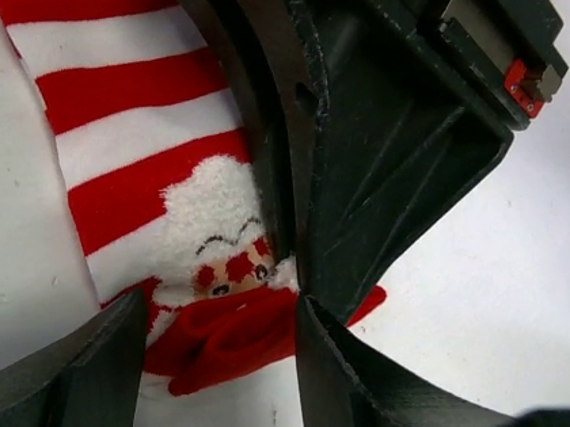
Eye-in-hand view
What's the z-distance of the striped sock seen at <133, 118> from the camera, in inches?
Estimated at 6.0 in.

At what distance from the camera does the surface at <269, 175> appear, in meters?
Roughly 0.158 m from the viewpoint.

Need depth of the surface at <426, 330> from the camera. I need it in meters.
It's 0.242 m away.

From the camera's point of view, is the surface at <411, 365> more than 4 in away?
Yes.

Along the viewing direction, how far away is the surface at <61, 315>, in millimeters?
138 mm.

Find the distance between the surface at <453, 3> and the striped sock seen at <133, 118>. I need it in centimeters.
They're about 8.8 cm apart.

